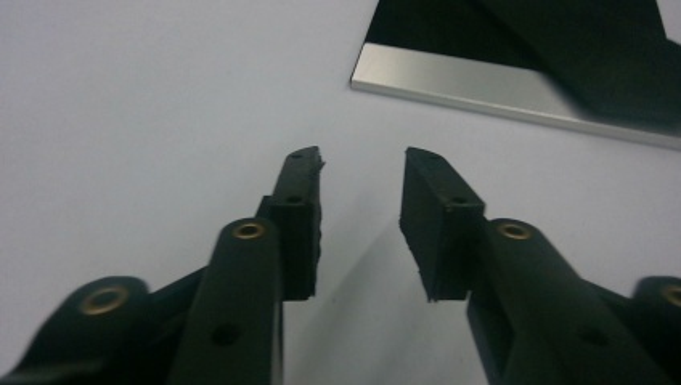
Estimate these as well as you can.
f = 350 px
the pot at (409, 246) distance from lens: Not in frame.
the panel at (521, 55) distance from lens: 19.1cm.
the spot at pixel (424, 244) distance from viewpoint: 8.9cm.
